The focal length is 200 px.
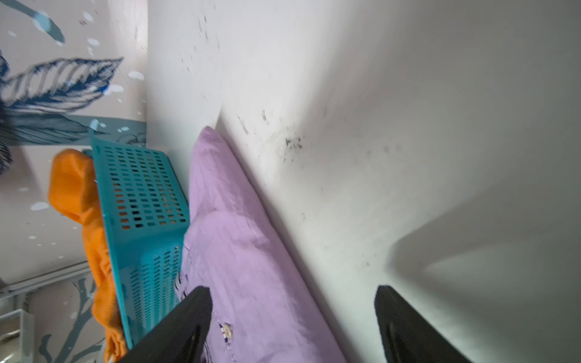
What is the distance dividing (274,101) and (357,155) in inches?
2.95

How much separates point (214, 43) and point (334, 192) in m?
0.189

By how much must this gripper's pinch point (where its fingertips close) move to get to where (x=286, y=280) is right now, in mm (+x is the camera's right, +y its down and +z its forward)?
(-4, 14, 46)

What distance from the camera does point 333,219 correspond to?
4.97 inches

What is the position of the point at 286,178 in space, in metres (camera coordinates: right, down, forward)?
(-0.003, -0.001, 0.150)

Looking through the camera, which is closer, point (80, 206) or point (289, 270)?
point (289, 270)

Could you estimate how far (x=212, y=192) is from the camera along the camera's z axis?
7.32 inches

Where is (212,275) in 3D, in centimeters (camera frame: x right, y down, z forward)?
(-8.0, 9.0, 20.6)

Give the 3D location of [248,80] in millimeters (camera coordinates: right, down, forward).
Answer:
(-35, -77, 169)

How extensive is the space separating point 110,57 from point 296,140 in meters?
0.517

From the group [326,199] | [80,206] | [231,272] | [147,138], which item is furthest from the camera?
[147,138]

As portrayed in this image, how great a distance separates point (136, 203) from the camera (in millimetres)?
280

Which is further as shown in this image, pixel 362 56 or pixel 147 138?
pixel 147 138

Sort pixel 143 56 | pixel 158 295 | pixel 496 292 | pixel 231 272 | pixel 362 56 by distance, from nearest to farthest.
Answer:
pixel 496 292
pixel 362 56
pixel 231 272
pixel 158 295
pixel 143 56

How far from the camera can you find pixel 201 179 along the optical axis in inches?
7.94

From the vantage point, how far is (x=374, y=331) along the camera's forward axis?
0.116 metres

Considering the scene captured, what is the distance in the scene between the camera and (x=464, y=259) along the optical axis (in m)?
0.080

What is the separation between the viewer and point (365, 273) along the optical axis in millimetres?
115

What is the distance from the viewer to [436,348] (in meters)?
0.060

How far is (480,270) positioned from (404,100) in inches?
2.72

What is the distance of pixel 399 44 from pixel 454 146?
46 mm

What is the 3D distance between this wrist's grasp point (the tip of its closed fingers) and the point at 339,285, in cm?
4.8

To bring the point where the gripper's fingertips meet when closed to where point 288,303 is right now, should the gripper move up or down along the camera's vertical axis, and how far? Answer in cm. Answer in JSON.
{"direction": "down", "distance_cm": 2.6}

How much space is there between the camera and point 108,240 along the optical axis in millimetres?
226

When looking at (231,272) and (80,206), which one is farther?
(80,206)

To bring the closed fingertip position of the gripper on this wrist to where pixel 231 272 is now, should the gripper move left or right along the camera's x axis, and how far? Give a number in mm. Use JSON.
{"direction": "left", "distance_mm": 53}

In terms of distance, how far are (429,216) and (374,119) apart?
0.047 m
